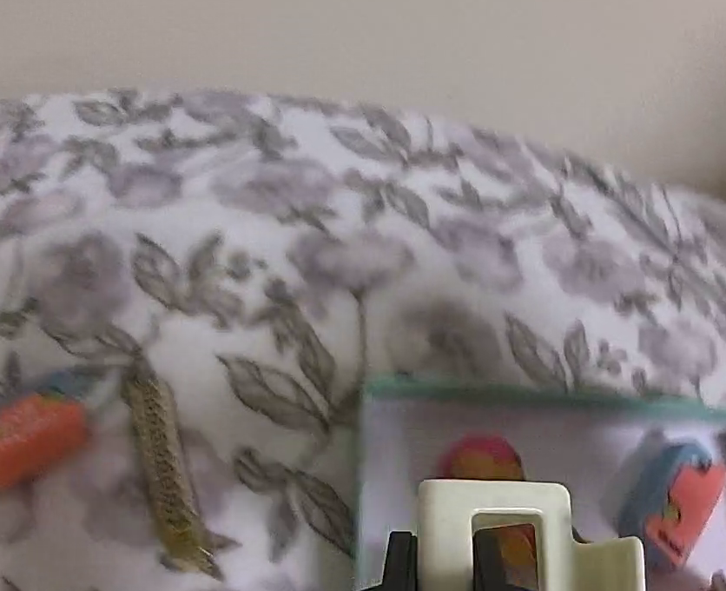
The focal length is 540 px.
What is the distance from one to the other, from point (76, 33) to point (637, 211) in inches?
18.55

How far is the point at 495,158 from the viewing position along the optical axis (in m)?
0.381

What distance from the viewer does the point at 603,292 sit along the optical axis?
1.032 feet

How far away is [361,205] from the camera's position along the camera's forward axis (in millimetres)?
329

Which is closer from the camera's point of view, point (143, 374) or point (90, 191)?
point (143, 374)

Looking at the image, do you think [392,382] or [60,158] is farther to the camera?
[60,158]

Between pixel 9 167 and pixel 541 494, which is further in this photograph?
pixel 9 167

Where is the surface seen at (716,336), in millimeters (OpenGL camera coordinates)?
(244, -18, -312)

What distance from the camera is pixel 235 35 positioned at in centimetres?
36.6

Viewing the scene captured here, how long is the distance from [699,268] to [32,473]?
449 mm

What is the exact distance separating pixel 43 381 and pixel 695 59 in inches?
19.17

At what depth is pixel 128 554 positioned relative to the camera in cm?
19.1

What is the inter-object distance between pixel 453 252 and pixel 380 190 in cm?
6.5

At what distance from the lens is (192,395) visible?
0.786 feet

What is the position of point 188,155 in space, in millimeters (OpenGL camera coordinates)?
(-118, 98, -341)

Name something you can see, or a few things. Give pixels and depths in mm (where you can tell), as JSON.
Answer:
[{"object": "flowered bedspread", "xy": [4, 249], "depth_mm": 281}, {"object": "cream plastic hook", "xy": [528, 578]}, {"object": "orange packet", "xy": [22, 439], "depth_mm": 194}, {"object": "tray", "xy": [558, 405], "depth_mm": 241}, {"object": "heart-shaped toy", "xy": [676, 500], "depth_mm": 211}, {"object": "gold chain strip", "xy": [164, 474]}]

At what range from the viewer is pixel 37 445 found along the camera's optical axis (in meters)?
0.196

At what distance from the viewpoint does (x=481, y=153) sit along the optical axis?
38.1 centimetres
